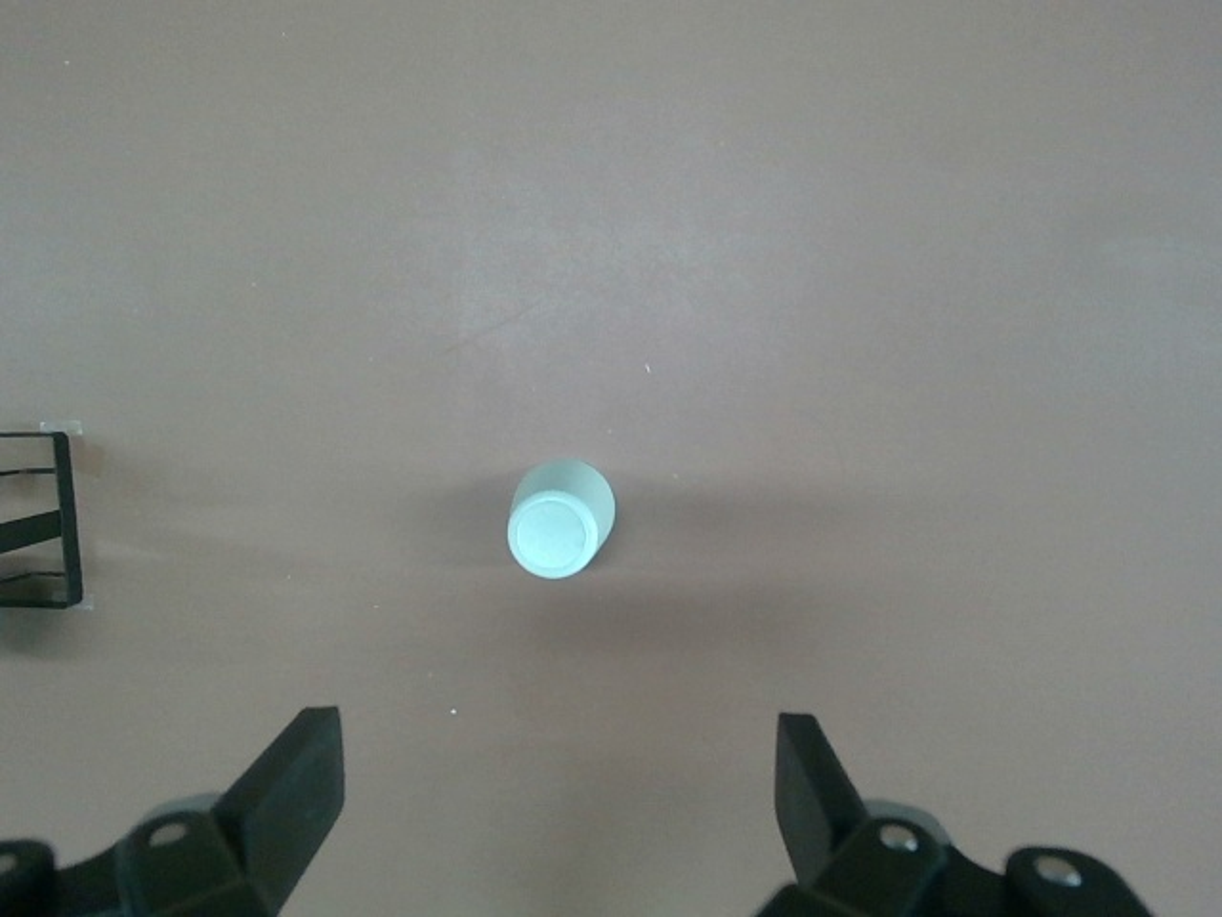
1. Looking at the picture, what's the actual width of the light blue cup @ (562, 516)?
6.4 cm
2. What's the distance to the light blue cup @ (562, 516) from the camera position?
45.9 cm
